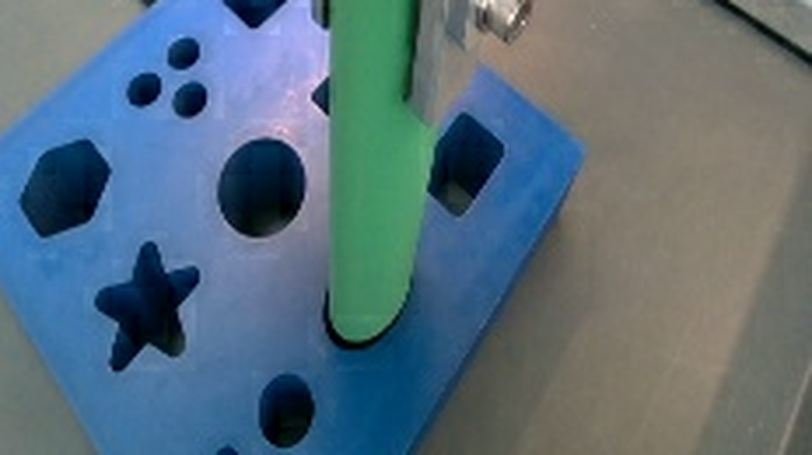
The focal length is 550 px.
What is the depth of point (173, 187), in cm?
26.8
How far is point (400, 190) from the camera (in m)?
0.172
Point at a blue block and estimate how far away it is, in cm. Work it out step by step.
Pixel: (131, 222)
Endpoints: (46, 100), (434, 409)
Size in the image = sqrt((434 - 46)^2 + (409 - 100)^2) = 496 px
Real size: about 23.1 cm
Depth = focal length * real size / size in the image = 550 * 23.1 / 496 = 25.6 cm
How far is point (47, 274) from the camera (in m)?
0.247
